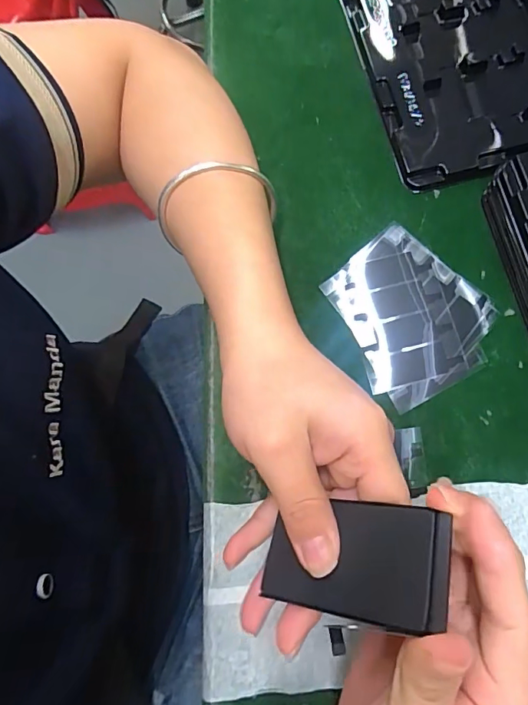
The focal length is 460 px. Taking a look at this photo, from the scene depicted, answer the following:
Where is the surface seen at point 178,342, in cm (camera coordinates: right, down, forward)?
(-8.4, -1.5, 53.8)

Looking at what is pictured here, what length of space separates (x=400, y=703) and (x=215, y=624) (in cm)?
13.4

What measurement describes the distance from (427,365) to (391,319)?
0.04 metres

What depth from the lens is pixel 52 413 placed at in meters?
0.28

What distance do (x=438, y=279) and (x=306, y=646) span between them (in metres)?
0.22

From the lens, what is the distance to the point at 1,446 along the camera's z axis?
0.24 m

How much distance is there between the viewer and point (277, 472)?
7.05 inches

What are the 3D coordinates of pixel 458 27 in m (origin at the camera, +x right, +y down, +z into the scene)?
(0.149, -0.248, 0.309)

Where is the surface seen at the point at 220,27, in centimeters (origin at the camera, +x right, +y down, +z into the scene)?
(-2.9, -25.5, 35.3)

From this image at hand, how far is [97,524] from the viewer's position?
0.30 meters

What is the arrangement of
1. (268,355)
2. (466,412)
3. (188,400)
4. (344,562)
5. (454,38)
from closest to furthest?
(344,562)
(268,355)
(466,412)
(454,38)
(188,400)

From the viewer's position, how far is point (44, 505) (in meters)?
0.27

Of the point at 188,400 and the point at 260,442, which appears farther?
the point at 188,400

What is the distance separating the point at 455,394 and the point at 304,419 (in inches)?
5.03

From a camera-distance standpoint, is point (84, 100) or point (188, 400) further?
point (188, 400)

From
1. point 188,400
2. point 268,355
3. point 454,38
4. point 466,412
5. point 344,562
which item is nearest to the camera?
point 344,562

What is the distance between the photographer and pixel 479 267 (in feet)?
0.90

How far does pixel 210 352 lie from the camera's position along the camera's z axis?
0.30m

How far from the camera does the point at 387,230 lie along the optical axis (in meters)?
0.29

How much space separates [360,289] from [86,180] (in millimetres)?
185

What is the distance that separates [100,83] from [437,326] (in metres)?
0.23

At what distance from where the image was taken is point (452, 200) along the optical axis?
0.934 ft

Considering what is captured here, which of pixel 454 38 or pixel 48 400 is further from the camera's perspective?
pixel 454 38
